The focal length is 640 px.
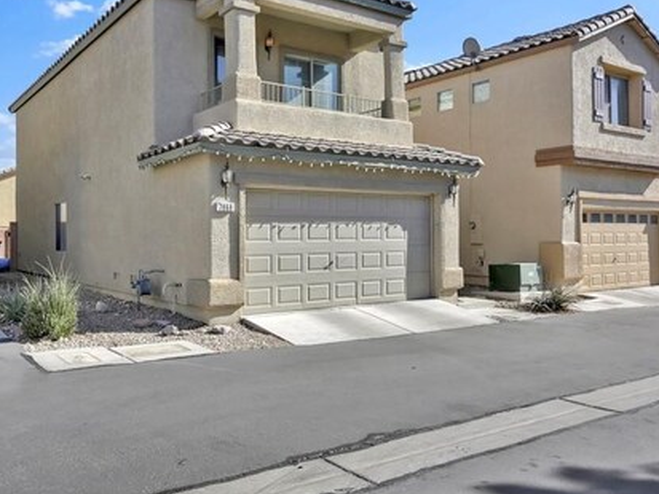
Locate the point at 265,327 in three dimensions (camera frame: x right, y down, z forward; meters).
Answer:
(-1.08, 1.35, 10.69)

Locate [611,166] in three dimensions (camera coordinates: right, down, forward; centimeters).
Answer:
(781, -226, 1830)

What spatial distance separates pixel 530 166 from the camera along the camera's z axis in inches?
710

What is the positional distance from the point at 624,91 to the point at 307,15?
11.5 m

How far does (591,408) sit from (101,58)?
13195 mm

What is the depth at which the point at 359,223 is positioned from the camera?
1308 cm

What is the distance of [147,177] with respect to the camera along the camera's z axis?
1288 centimetres

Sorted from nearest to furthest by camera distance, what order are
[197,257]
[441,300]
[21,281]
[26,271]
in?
1. [197,257]
2. [441,300]
3. [21,281]
4. [26,271]

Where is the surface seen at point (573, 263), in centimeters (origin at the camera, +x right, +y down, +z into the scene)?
(630, 42, 1710)

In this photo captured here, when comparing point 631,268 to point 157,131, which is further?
point 631,268

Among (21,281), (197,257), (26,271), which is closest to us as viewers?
(197,257)

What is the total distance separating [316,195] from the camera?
40.6ft

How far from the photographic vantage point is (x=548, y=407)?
689 cm

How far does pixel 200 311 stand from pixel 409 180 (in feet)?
17.7

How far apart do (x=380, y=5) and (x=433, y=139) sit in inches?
284

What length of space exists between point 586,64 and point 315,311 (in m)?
11.1

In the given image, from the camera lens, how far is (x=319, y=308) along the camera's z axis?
1237 centimetres

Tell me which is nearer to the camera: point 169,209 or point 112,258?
point 169,209

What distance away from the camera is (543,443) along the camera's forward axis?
5711 millimetres

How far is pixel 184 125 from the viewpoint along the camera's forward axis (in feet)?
42.9

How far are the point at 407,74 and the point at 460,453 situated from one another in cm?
1820

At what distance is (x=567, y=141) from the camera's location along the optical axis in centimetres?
1727

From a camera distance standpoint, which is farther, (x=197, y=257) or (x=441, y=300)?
(x=441, y=300)
